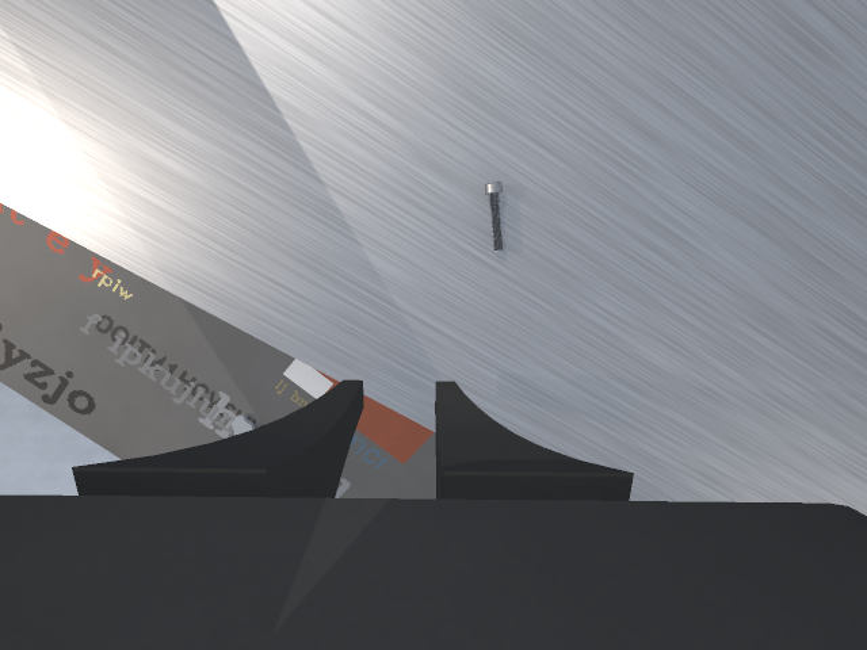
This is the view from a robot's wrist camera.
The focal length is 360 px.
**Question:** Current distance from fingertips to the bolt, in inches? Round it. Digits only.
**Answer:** 3

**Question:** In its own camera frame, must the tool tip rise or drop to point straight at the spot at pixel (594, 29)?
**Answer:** up

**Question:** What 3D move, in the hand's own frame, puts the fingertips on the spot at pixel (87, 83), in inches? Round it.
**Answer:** left: 4, then up: 4, then forward: 1

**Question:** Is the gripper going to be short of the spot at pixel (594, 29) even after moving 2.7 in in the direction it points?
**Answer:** no

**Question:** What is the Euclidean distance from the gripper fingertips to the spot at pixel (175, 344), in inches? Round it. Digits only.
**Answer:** 4

